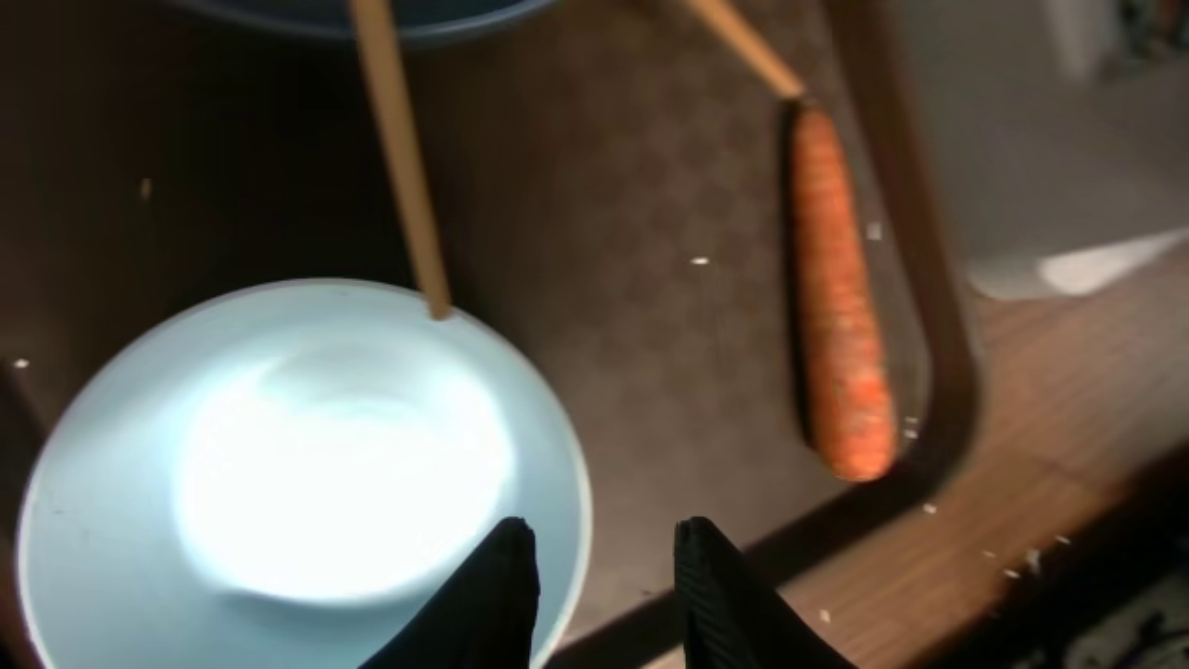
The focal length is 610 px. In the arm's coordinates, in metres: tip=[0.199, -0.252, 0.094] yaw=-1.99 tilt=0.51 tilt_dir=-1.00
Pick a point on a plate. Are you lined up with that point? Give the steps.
Plate: pixel (294, 452)
Where the gripper would land: (507, 435)
Error right in the picture ~ -0.061 m
Error up in the picture ~ -0.004 m
Picture right, in the arm's axes = (cos(yaw), sin(yaw)) = (cos(-1.99), sin(-1.99)) = (-0.407, -0.913)
Picture up, in the arm's axes = (-sin(yaw), cos(yaw)) = (0.913, -0.407)
Move = error right * picture right + error up * picture up = -0.061 * (-0.407, -0.913) + (-0.004) * (0.913, -0.407) = (0.021, 0.057) m
Target = tip + move = (0.199, -0.252) + (0.021, 0.057) = (0.220, -0.195) m
Distance to move = sqrt(0.021**2 + 0.057**2) = 0.061 m
Lined up (within 0.02 m)? 0.061 >= 0.02, so no
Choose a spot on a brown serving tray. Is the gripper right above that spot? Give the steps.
Brown serving tray: pixel (195, 186)
Where the gripper would land: (507, 435)
Error right in the picture ~ -0.085 m
Error up in the picture ~ 0.071 m
Picture right, in the arm's axes = (cos(yaw), sin(yaw)) = (cos(-1.99), sin(-1.99)) = (-0.407, -0.913)
Picture up, in the arm's axes = (-sin(yaw), cos(yaw)) = (0.913, -0.407)
Move = error right * picture right + error up * picture up = -0.085 * (-0.407, -0.913) + 0.071 * (0.913, -0.407) = (0.099, 0.049) m
Target = tip + move = (0.199, -0.252) + (0.099, 0.049) = (0.298, -0.203) m
Distance to move = sqrt(0.099**2 + 0.049**2) = 0.110 m
Lined up (within 0.02 m)? 0.110 >= 0.02, so no
